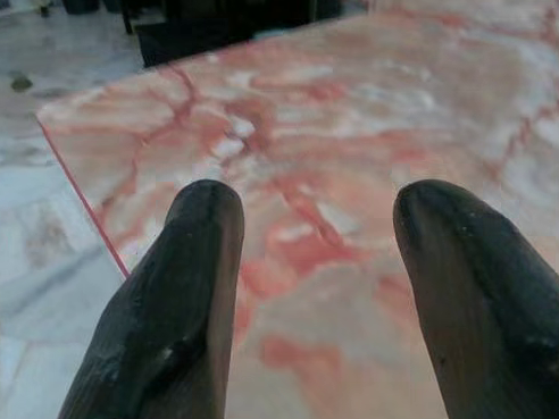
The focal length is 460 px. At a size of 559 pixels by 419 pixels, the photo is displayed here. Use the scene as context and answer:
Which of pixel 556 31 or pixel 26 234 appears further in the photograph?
pixel 26 234

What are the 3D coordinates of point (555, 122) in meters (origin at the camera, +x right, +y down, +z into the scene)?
(0.240, -0.076, 0.409)

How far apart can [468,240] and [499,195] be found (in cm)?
28.0

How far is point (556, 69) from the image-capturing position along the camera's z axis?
1.642 feet

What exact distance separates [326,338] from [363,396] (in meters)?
0.034

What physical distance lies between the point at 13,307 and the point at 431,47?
1.191m

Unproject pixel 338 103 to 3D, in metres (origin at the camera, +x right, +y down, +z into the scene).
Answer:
(0.056, -0.100, 0.442)

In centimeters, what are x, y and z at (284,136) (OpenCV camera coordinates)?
(0.4, -6.2, 39.4)

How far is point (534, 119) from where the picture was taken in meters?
0.413

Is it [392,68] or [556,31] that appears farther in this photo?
[556,31]

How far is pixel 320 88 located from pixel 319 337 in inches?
11.83

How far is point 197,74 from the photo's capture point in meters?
0.502

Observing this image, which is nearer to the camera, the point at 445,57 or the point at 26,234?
the point at 445,57

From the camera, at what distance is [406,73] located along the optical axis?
49.6 centimetres

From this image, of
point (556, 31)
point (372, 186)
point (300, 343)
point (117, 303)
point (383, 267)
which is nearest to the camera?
point (117, 303)

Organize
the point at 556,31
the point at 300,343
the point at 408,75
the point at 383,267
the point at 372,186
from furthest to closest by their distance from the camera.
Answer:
the point at 556,31 → the point at 408,75 → the point at 372,186 → the point at 383,267 → the point at 300,343

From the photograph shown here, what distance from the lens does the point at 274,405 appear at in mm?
209

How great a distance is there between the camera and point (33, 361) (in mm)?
1073

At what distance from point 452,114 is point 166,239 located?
1.310ft

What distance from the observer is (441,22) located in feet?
2.053

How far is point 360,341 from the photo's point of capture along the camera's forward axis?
0.771ft

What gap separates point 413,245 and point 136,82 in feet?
1.491

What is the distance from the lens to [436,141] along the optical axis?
38.5 cm
